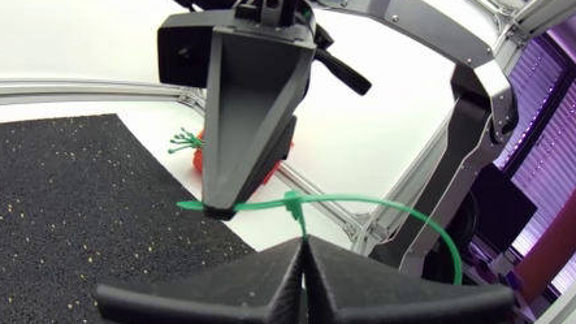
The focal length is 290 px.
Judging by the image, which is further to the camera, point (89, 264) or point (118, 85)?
point (118, 85)

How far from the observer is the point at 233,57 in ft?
0.438

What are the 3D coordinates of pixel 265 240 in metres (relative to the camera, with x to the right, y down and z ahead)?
(-0.043, 0.150, 0.553)

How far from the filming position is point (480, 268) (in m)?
1.401

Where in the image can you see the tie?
(346,198)

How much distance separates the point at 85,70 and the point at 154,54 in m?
0.216

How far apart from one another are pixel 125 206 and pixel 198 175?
228 mm

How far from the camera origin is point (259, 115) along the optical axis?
0.423 feet

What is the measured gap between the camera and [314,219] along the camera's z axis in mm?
754

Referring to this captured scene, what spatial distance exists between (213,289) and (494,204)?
6.563 feet

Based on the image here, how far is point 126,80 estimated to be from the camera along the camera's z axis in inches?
27.18

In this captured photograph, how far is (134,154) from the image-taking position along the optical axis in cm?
50.6

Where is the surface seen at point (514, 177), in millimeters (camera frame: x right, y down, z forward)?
(1934, 132, 1987)

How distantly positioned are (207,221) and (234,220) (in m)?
0.079

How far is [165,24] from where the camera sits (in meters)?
0.159

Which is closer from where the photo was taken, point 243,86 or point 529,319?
point 243,86

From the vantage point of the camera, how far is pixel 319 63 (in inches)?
31.47

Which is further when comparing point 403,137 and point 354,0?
point 403,137
